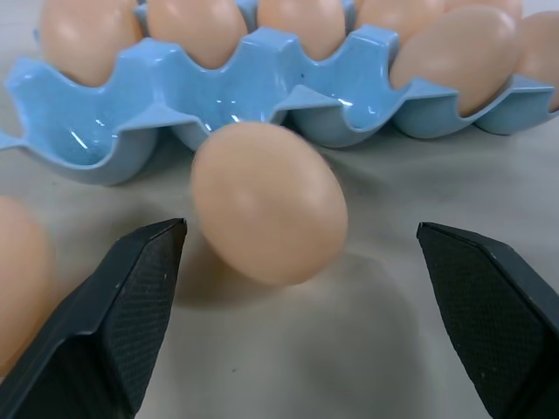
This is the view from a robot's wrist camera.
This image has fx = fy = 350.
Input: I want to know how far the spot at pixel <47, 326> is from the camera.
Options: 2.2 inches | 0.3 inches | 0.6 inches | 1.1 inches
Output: 2.2 inches
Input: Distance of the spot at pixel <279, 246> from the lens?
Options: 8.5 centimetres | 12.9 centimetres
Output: 8.5 centimetres
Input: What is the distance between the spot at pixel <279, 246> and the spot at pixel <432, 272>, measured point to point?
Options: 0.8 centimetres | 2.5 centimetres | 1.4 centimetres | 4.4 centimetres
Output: 4.4 centimetres
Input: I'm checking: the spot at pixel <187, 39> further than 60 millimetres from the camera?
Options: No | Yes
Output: Yes
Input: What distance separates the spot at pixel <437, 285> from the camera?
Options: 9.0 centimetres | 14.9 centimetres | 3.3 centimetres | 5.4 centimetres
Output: 9.0 centimetres
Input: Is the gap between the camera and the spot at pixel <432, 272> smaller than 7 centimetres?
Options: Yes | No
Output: No
